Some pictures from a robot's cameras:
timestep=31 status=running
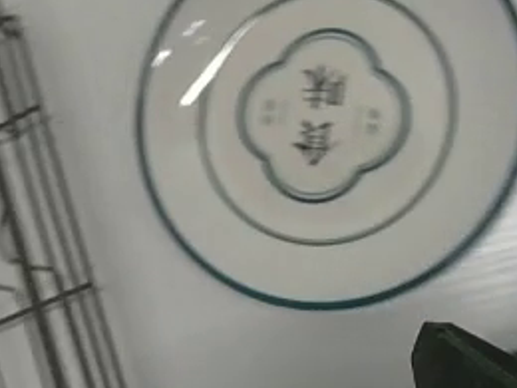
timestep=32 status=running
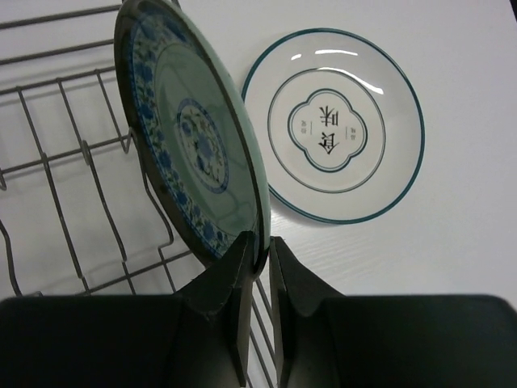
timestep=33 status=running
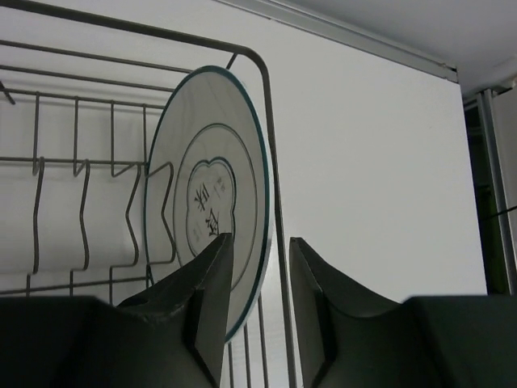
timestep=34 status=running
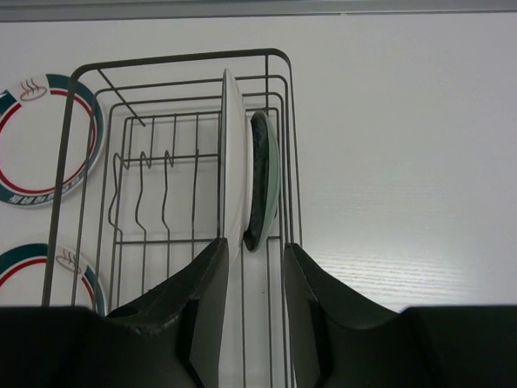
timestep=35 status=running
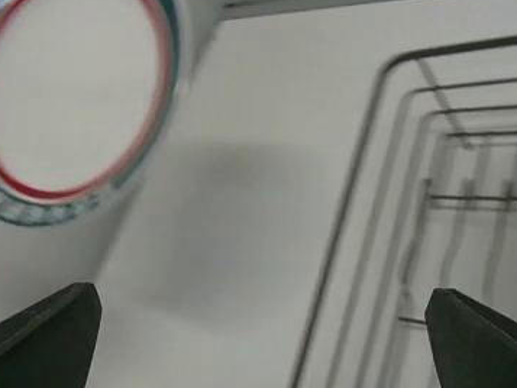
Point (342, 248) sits 21.3 inches from the camera.
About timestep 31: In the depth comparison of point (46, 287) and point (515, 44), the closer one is point (515, 44).
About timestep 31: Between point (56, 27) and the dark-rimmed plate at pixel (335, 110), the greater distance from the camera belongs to point (56, 27).
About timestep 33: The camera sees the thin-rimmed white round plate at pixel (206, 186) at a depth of 8.8 inches.
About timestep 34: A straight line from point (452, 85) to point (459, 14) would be 4.6 inches long.
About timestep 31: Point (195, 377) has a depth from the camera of 16.4 inches.
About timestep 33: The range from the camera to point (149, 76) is 13.8 inches.
